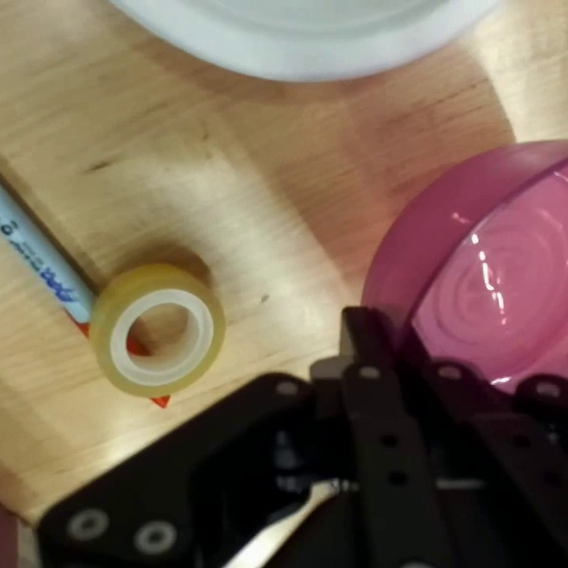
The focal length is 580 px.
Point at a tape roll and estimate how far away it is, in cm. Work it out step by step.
Position in the image: (158, 285)
Endpoints: (95, 353), (219, 305)
Size in pixels = sqrt((219 - 95)**2 + (353 - 305)**2) = 133 px
Real size ~ 4.4 cm
Depth = focal length * real size / size in pixels = 580 * 4.4 / 133 = 19.2 cm
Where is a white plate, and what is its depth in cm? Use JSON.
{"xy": [284, 40], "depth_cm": 15.1}
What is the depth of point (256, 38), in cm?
14.9
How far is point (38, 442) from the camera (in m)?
0.24
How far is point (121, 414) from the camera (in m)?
0.24
